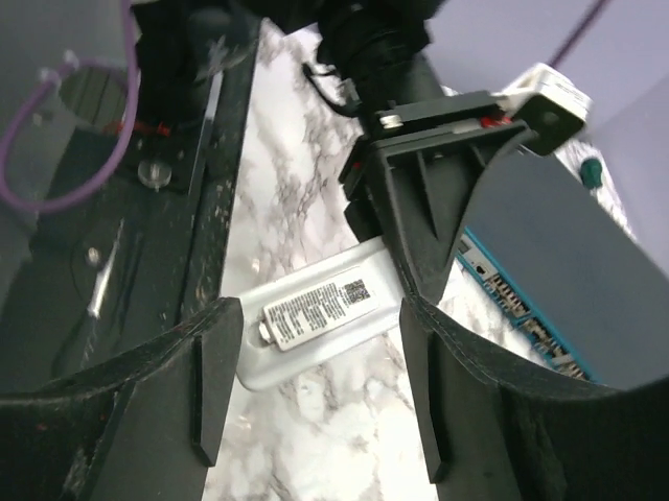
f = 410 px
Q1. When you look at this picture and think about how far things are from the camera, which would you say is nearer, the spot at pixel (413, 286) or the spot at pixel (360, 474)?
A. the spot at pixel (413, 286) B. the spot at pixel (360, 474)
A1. A

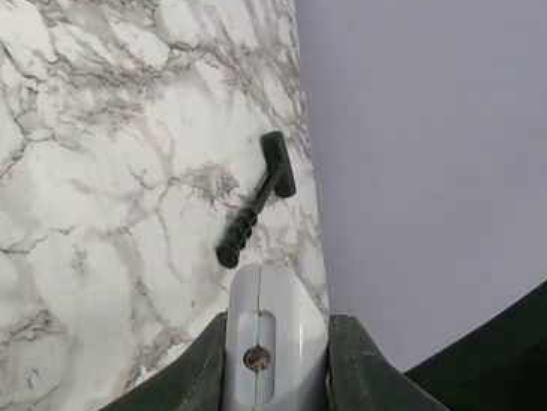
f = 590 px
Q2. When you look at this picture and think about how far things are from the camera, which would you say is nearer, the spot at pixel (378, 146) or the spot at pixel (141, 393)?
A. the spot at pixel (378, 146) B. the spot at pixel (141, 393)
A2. B

